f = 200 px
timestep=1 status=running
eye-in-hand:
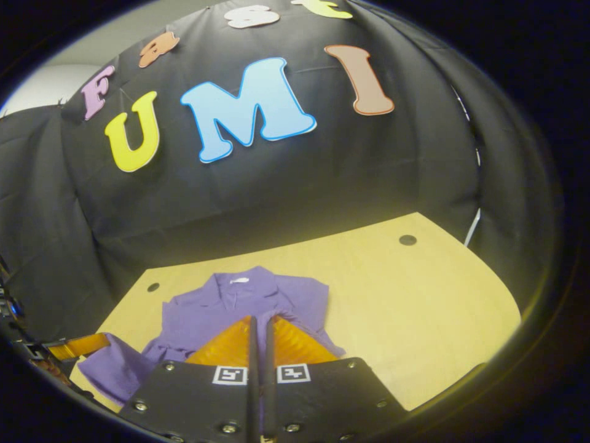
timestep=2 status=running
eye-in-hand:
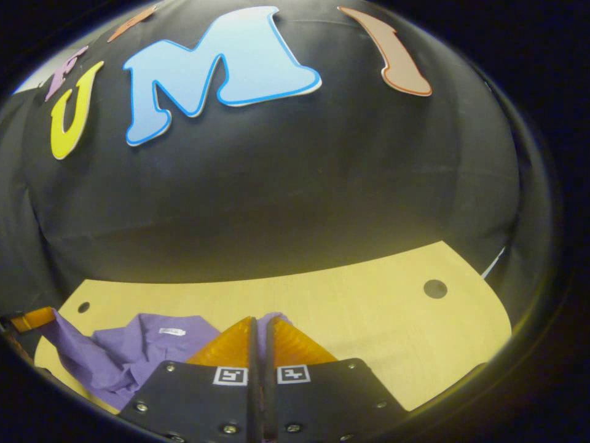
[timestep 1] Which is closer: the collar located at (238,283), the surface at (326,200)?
the collar located at (238,283)
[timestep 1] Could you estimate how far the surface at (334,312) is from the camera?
approx. 13.9 in
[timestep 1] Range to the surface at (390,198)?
approx. 22.8 in
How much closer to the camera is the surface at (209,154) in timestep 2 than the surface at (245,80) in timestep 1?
5.4 in
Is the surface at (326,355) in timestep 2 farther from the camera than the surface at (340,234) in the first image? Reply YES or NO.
NO
